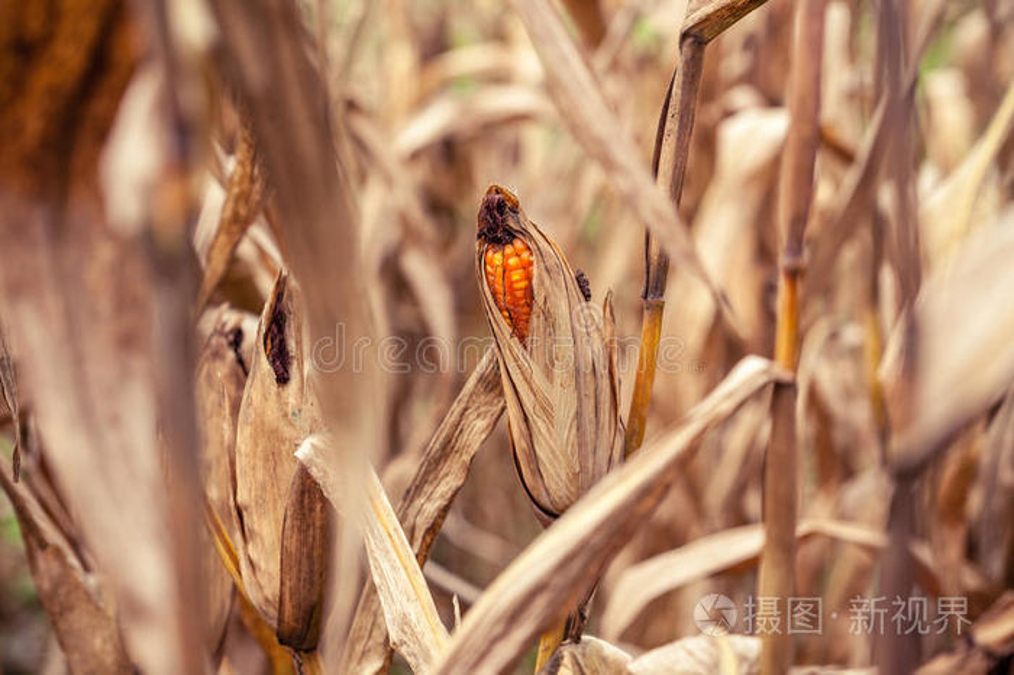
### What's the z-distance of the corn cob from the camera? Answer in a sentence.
From the lens, the corn cob is about 0.713 meters away.

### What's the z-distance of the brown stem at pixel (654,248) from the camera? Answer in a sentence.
From the lens, the brown stem at pixel (654,248) is about 0.715 meters away.

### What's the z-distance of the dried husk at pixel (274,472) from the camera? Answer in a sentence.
From the lens, the dried husk at pixel (274,472) is about 0.749 meters away.

